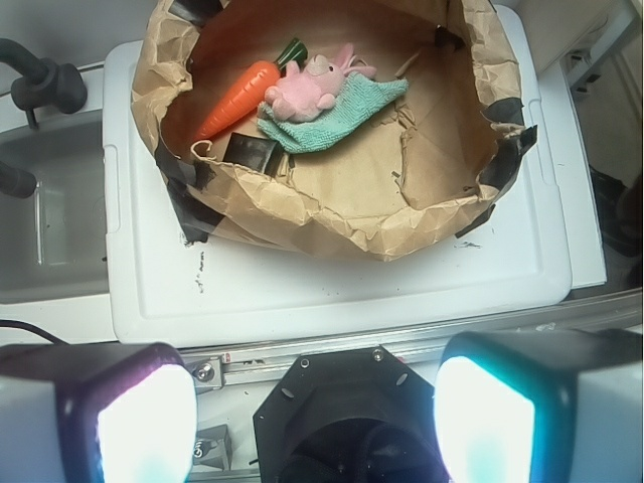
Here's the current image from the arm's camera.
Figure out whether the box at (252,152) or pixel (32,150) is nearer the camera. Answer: The box at (252,152)
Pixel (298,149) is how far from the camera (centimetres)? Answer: 27.9 centimetres
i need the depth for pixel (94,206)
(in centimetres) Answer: 30.9 centimetres
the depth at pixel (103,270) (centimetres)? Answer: 30.4 centimetres
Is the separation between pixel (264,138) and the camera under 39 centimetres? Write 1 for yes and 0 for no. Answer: 1
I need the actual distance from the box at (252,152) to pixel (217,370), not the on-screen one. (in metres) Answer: 0.188 metres
